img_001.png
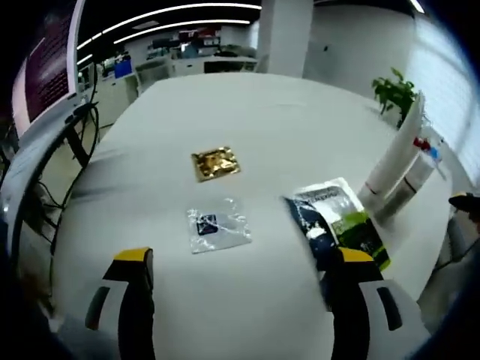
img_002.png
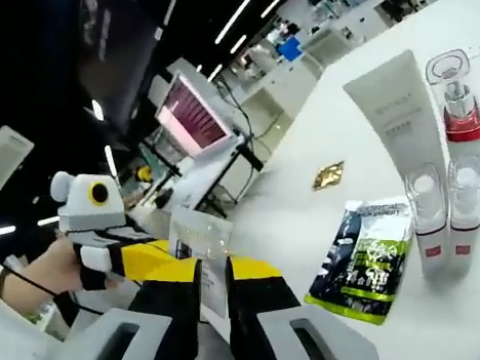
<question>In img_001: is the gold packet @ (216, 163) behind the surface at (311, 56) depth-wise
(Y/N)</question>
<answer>N</answer>
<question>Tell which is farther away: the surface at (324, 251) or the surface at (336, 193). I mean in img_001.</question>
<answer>I think the surface at (336, 193).</answer>
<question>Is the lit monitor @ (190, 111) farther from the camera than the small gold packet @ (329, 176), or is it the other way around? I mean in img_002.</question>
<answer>That would be the lit monitor.</answer>
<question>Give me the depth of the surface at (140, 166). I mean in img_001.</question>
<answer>It's roughly 22.5 centimetres from the lens.</answer>
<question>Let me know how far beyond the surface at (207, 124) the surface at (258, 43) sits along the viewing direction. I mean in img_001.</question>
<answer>by 190.3 centimetres</answer>
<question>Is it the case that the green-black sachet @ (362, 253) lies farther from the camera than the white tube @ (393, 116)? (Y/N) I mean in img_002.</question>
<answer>Y</answer>
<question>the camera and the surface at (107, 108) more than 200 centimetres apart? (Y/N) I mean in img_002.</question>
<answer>N</answer>
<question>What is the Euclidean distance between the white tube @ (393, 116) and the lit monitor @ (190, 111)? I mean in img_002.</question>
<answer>They're about 56.9 centimetres apart.</answer>
